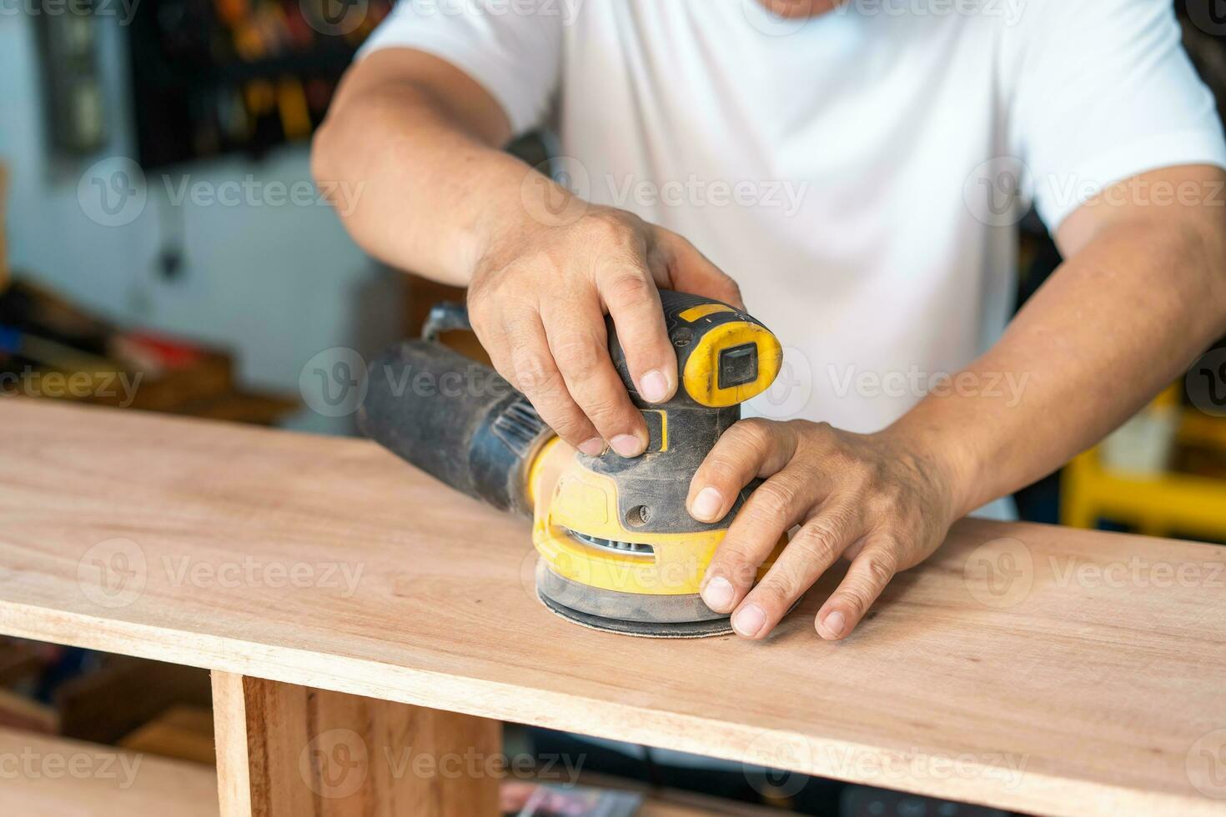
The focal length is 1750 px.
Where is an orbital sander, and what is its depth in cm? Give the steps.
Location: (582, 496)
Opposite edges: (365, 397), (781, 540)
Span in the image = √((781 − 365)² + (540 − 397)²) = 440 px
Physical span ≈ 24.0 cm
Depth = focal length × physical span ÷ span in the image = 1750 × 24.0 ÷ 440 = 95.5 cm
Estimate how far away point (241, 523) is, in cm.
108.7
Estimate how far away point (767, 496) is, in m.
0.95
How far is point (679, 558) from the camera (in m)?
0.95
